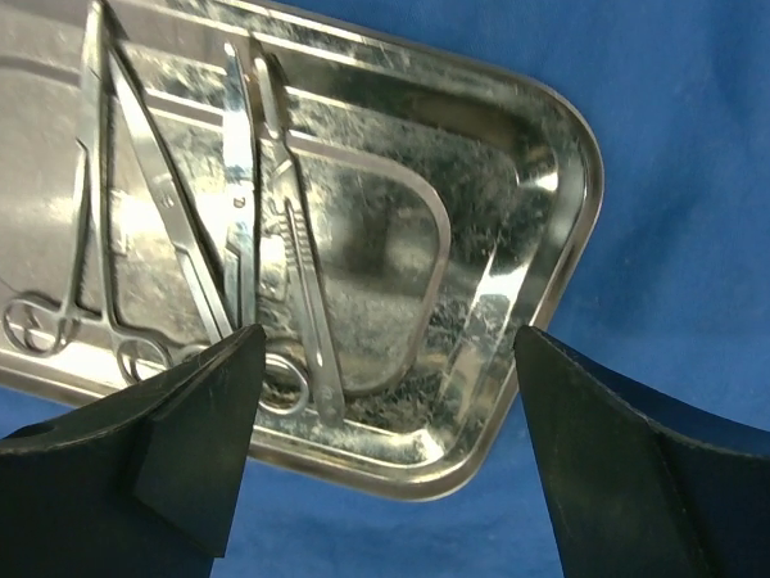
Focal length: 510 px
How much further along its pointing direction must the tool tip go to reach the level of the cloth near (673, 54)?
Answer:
For the fingertips to be even with the cloth near (673, 54), the arm must advance 49 mm.
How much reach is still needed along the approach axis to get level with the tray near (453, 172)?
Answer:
Along the tool axis, the tray near (453, 172) sits beyond the tool tip by 42 mm.
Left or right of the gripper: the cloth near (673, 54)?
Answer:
The lateral correction needed for the cloth near (673, 54) is to the right.
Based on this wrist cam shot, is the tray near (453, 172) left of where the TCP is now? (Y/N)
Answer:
N.
